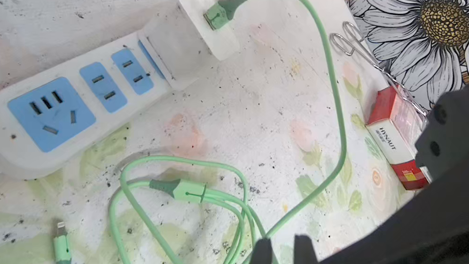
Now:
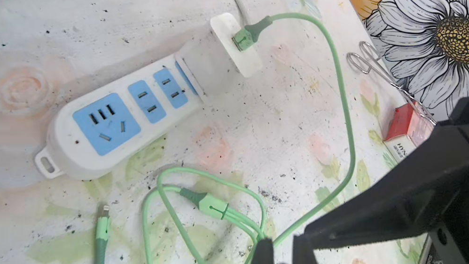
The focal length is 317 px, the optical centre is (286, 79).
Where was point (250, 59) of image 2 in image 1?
[225, 38]
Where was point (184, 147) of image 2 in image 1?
[150, 137]
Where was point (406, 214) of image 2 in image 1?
moved
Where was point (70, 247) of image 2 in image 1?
[9, 258]
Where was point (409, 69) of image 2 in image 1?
[391, 51]
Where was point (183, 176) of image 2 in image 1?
[150, 169]
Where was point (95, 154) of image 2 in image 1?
[37, 150]
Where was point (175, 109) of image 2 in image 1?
[138, 95]
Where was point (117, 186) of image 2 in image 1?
[69, 184]
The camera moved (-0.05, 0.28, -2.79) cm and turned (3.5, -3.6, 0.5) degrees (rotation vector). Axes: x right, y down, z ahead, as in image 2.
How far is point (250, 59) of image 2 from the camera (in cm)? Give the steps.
Same point in image 1: (225, 38)
Lens distortion: small
With the camera's turn undone = (225, 38) rotated by (-3.5, 3.6, -0.5) degrees = (245, 58)
Disparity in x = 245 − 250 = -5 px, too small to triangulate
Depth by eye ≈ 27.8 cm
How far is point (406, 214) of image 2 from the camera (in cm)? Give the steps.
Same point in image 1: it moved, so can't triangulate
Depth by eye ≈ 15.6 cm
